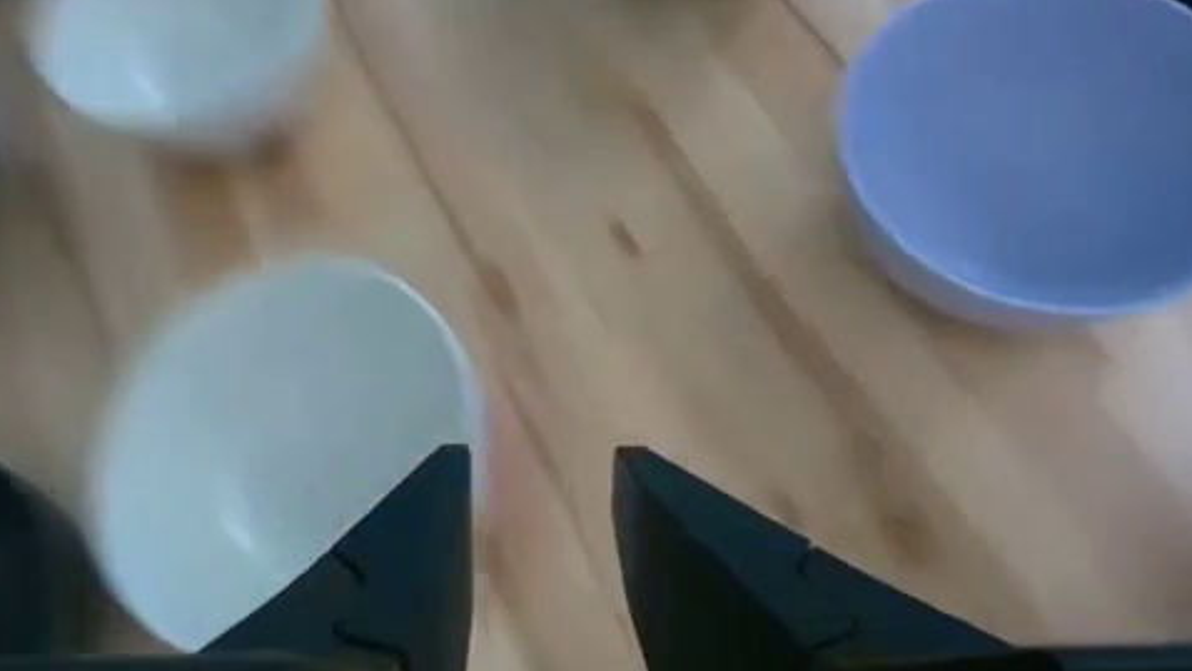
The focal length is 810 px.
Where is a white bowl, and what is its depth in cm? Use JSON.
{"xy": [298, 392], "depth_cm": 35.9}
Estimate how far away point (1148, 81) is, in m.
0.32
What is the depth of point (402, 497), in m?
0.09
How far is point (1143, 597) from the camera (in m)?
0.31
